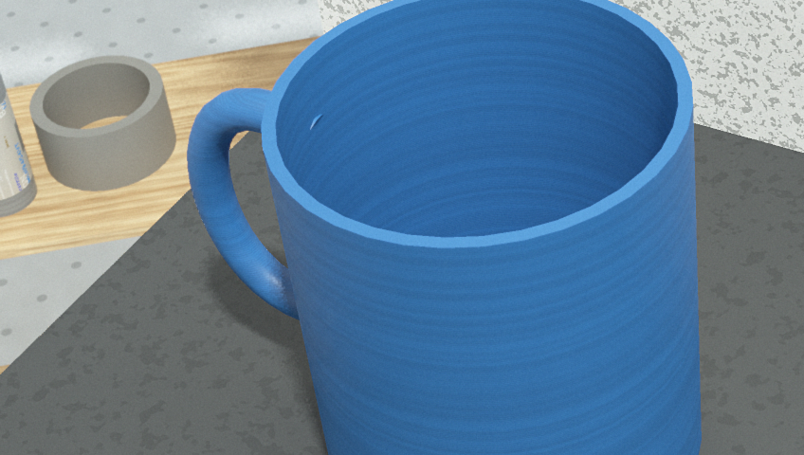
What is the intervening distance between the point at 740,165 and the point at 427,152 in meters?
0.11

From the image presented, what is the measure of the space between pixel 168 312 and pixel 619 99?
5.70 inches

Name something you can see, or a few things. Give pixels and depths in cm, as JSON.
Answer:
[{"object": "mug", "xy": [469, 163], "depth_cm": 45.1}]

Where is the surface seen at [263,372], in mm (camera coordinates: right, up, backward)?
(-35, -37, -478)

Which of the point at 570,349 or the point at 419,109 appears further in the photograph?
the point at 419,109

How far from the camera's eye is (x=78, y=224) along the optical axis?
1284 mm

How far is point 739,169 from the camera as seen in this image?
1.691ft

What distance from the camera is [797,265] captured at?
0.48 metres

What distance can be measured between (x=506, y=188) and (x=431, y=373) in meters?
0.09

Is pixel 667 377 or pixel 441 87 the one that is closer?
pixel 667 377

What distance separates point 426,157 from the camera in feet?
1.47

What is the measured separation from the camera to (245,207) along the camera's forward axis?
1.735ft

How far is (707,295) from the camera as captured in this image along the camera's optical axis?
480mm

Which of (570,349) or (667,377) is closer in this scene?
(570,349)

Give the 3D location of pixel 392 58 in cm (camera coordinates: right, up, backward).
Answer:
(-0.2, 3.8, -42.5)

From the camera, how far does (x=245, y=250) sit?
0.46 meters

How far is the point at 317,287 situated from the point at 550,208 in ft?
0.30

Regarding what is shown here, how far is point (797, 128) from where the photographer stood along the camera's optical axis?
513 millimetres
